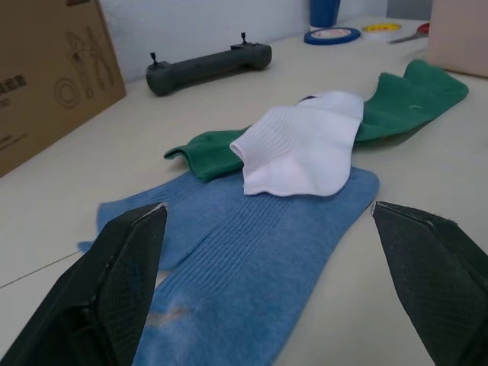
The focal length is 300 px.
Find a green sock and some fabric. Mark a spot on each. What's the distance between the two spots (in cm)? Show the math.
Green sock: pixel (407, 102), depth ≈ 31.8 cm
Fabric: pixel (295, 152), depth ≈ 24.0 cm
Gap in the image plane ≈ 14.7 cm
Depth gap = 31.8 - 24.0 = 7.8 cm
Distance = √(gap in the image plane² + depth gap²) = √(14.7² + 7.8²) = 16.6 cm
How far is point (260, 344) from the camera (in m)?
0.139
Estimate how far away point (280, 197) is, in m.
0.220
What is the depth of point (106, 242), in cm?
6.9
